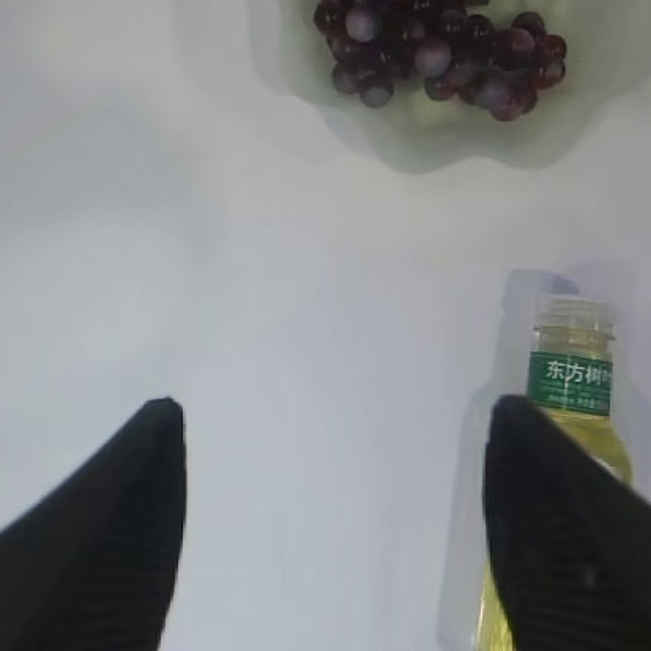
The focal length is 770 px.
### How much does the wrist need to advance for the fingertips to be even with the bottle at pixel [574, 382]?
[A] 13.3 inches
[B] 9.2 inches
[B]

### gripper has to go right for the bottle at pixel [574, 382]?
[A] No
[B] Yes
[B]

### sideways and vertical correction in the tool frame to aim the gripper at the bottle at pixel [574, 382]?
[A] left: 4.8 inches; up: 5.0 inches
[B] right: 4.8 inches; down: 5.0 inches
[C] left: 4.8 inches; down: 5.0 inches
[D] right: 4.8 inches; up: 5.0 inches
[B]

